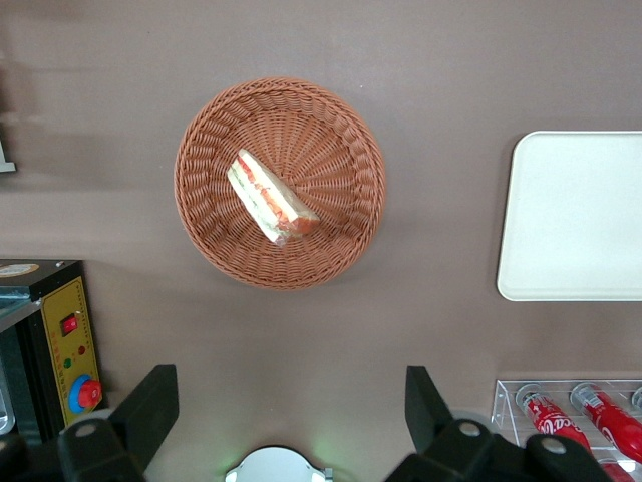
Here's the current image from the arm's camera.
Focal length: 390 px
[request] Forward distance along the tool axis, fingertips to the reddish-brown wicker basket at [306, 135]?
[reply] 0.422 metres
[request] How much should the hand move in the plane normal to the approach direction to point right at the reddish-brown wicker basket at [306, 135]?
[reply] left by 0.010 metres, up by 0.143 metres
